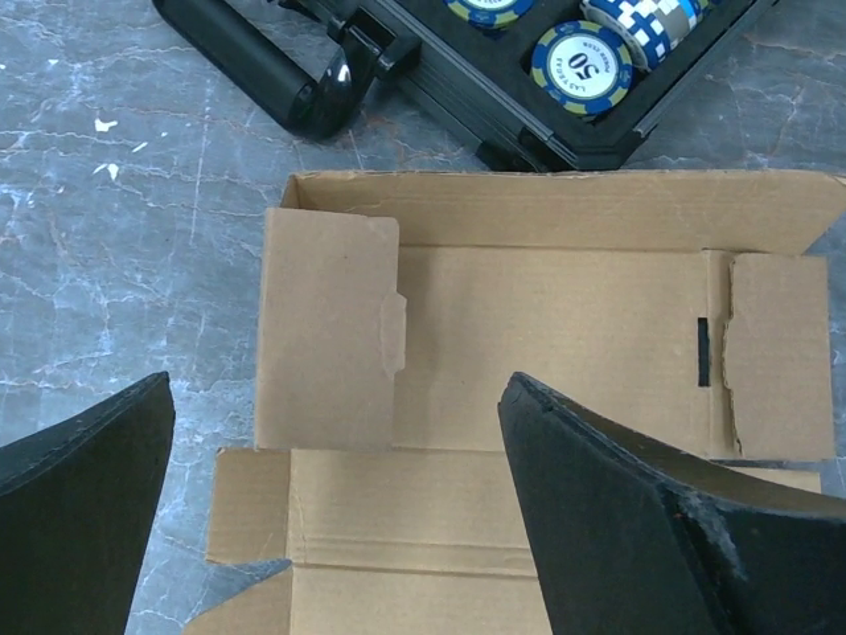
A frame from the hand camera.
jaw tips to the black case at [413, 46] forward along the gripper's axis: 14.1 cm
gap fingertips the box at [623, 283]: 16.5 cm
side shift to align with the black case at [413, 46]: right: 2.9 cm
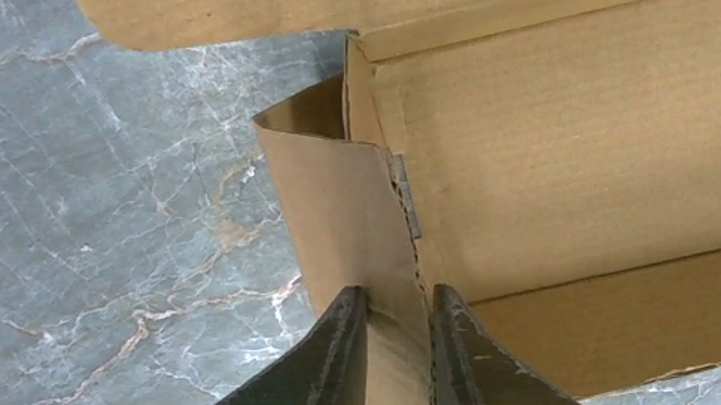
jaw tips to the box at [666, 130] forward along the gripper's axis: 6.8 cm
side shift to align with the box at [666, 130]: right: 8.4 cm
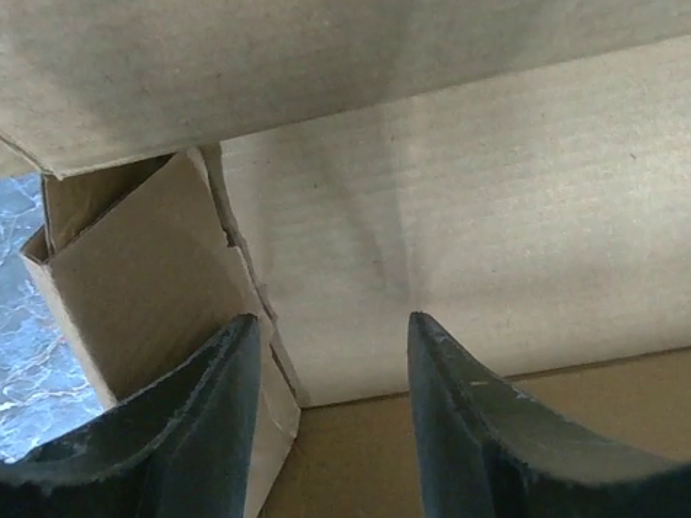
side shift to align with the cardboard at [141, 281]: left: 3.5 cm
